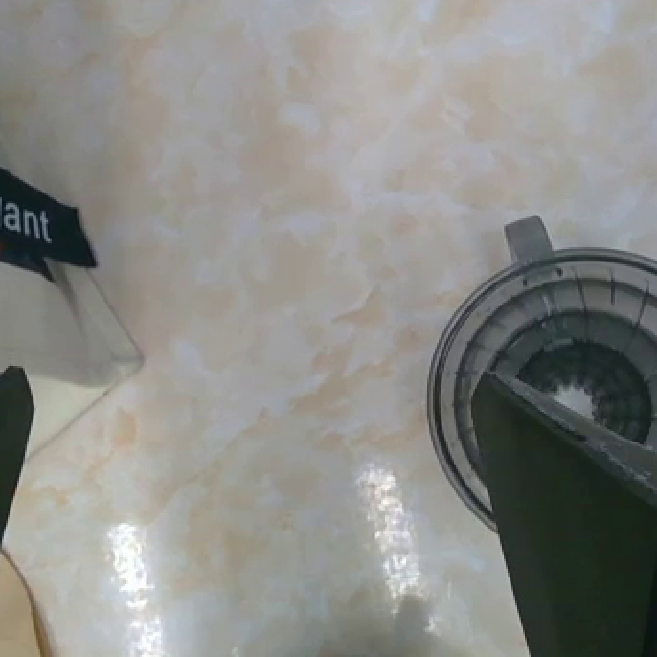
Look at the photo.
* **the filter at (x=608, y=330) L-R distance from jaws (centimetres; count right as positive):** 13.2
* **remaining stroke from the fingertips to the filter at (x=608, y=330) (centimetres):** 8.9
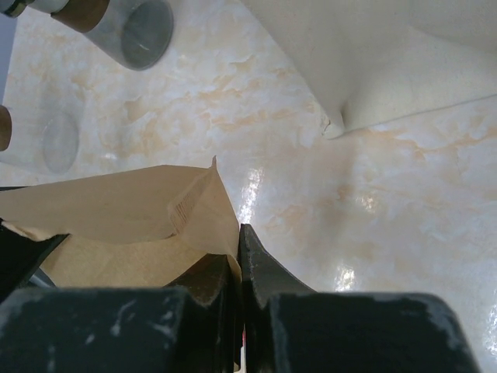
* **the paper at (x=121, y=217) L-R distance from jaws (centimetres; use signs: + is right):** -4.3
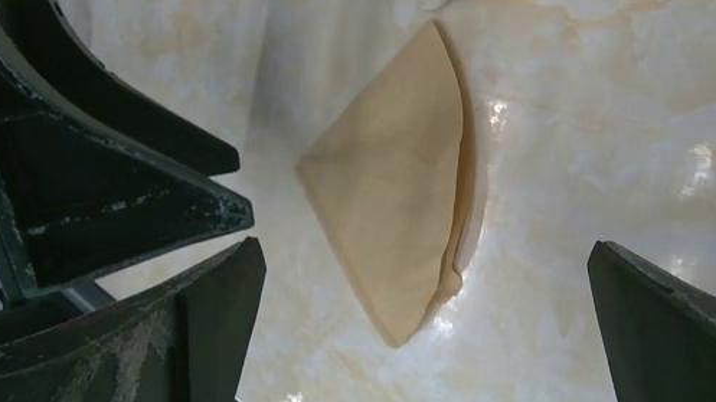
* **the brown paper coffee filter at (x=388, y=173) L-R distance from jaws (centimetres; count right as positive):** -2.1
